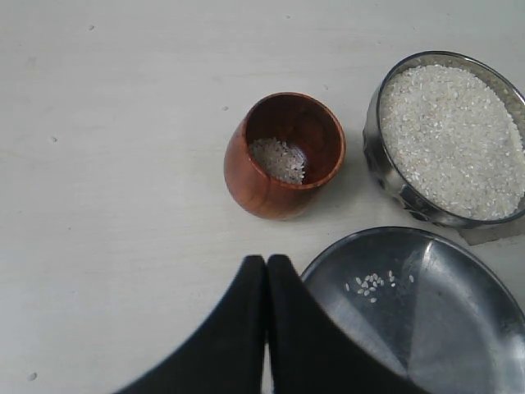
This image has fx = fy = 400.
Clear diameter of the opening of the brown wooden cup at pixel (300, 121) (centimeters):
6
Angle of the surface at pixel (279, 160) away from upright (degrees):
83
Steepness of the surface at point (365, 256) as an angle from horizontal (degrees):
25
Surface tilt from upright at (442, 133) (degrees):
84
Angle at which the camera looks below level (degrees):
67
